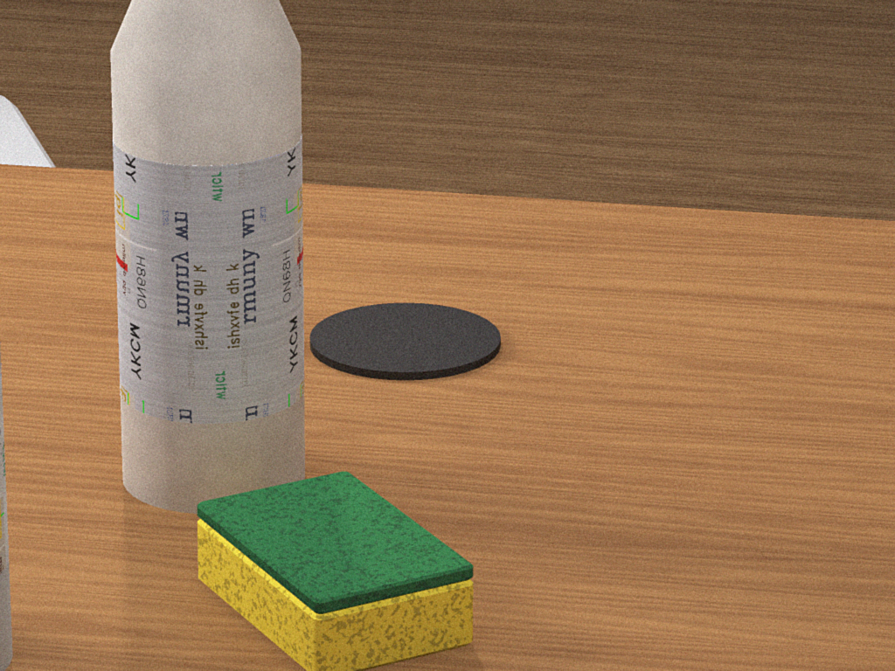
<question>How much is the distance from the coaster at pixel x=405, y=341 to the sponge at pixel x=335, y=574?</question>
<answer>32 centimetres.</answer>
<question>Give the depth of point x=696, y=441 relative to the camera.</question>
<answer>165 centimetres.</answer>
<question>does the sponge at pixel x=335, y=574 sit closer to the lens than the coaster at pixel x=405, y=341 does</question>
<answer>Yes.</answer>
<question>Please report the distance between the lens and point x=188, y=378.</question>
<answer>155 centimetres.</answer>
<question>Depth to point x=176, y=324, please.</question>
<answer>154 centimetres.</answer>
